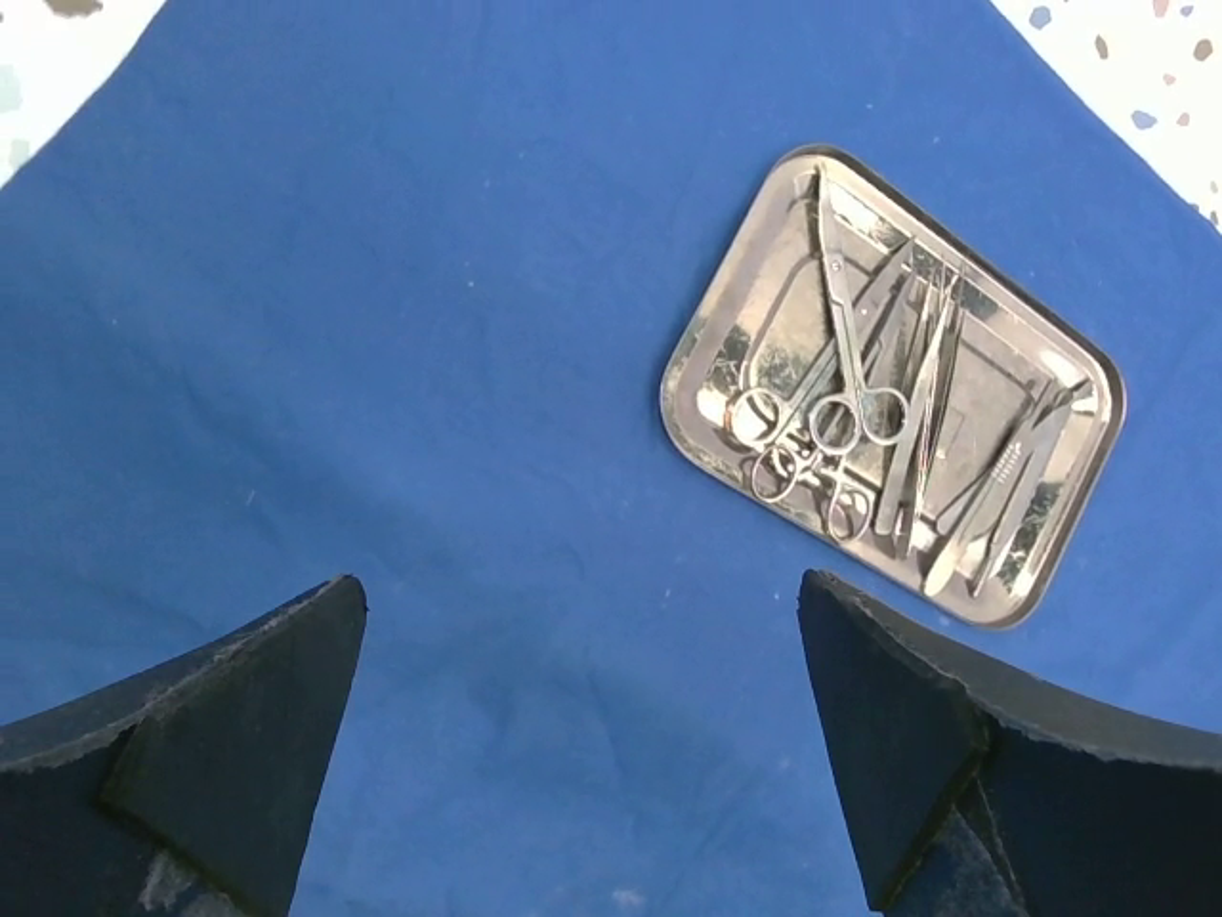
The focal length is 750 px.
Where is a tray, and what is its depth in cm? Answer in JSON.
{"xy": [757, 333], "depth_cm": 35.1}
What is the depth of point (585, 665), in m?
0.340
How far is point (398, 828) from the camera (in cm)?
32.1
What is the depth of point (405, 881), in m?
0.323
